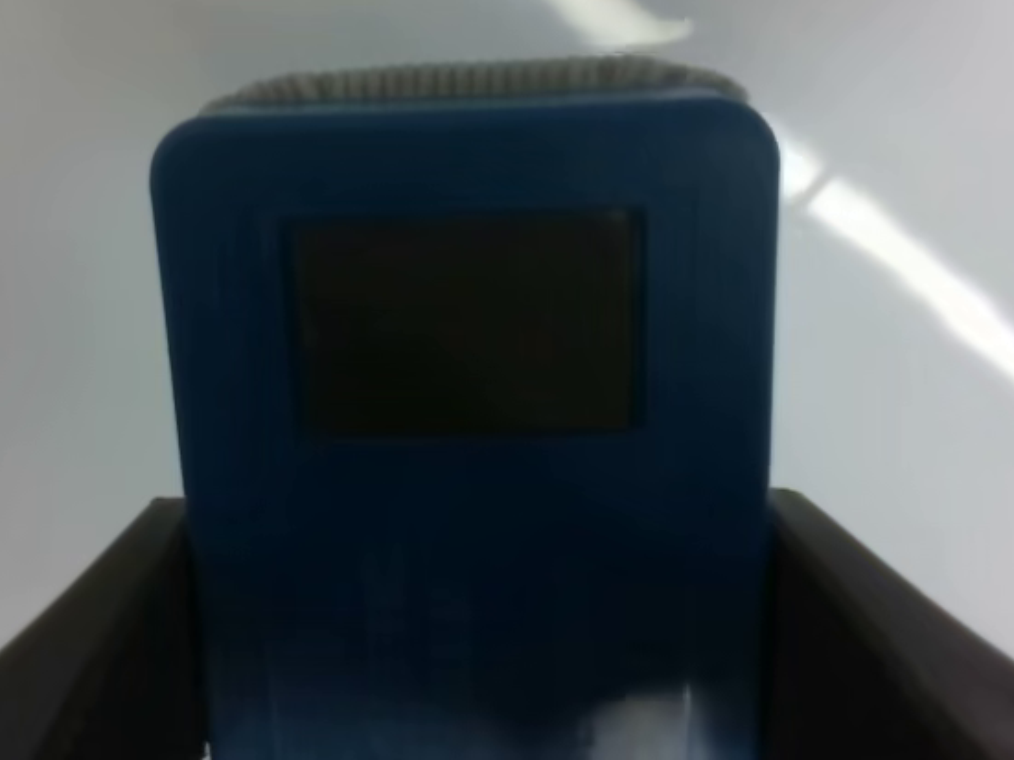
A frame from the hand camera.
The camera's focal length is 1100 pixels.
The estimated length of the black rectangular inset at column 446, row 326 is 1.2 in.
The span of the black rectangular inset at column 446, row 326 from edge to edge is 0.8 in.
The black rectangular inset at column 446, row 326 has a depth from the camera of 3.8 in.
